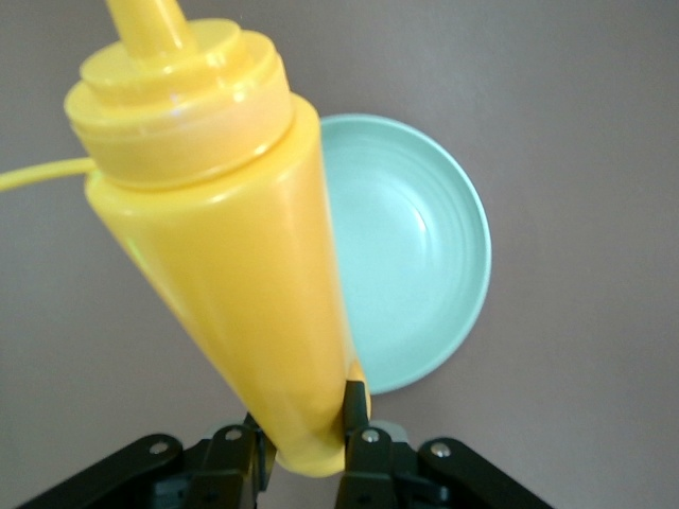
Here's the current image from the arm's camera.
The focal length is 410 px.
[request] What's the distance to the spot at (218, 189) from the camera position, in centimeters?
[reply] 6.3
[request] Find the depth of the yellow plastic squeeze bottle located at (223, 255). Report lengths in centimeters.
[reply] 6.9
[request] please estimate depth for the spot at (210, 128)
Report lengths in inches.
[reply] 2.3
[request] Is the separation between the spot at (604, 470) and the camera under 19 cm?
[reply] no
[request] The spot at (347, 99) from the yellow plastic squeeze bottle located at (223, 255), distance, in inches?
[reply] 11.1
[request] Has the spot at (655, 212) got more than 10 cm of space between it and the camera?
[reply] yes
